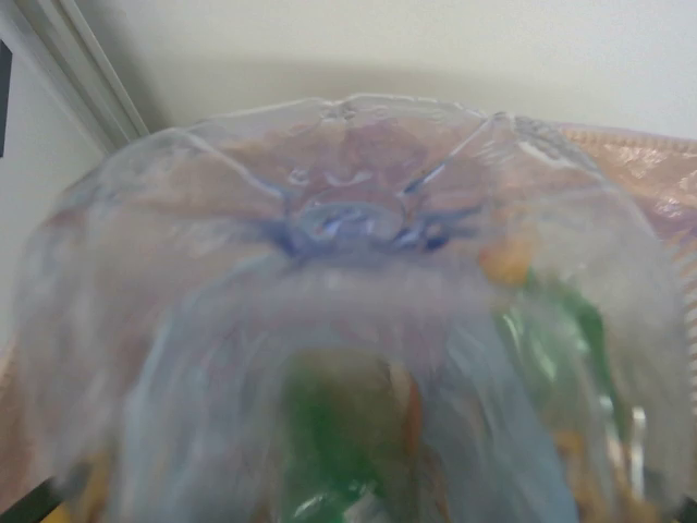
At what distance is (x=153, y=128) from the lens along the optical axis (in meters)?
0.454

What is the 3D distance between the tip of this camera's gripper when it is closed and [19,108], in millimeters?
354

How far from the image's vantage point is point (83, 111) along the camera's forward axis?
0.374m

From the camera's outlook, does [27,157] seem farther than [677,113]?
No

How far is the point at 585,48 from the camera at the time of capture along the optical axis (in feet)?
1.095

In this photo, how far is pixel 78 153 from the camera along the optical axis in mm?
376

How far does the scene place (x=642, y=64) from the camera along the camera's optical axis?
1.111 ft

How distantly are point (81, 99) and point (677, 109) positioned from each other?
1.702 feet

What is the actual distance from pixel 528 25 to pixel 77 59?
356mm

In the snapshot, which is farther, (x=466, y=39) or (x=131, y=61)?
(x=131, y=61)

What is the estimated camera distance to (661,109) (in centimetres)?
37.2

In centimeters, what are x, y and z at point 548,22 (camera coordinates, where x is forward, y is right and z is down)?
(32.1, 15.5, -18.1)

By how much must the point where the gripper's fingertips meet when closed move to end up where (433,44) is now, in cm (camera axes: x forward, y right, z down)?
(25.6, 7.2, -21.3)

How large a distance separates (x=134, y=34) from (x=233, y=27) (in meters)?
0.094

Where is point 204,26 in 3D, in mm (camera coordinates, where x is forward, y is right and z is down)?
(361, -119, -200)

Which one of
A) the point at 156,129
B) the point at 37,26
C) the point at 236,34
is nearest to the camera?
the point at 37,26

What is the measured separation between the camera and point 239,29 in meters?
0.360

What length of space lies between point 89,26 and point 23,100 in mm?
87

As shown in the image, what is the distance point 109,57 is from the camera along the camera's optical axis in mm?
378

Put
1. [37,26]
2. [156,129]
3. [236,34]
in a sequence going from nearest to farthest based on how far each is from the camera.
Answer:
[37,26], [236,34], [156,129]

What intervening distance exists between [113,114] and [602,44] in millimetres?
422

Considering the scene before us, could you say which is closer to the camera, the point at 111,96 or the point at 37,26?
the point at 37,26

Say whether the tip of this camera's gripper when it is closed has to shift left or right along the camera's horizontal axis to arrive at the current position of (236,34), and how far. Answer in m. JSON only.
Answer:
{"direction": "left", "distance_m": 0.093}

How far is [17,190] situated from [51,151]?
4.6 cm

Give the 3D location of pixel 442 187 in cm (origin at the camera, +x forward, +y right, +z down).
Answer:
(20.2, 4.6, -3.5)

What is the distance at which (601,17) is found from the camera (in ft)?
1.025
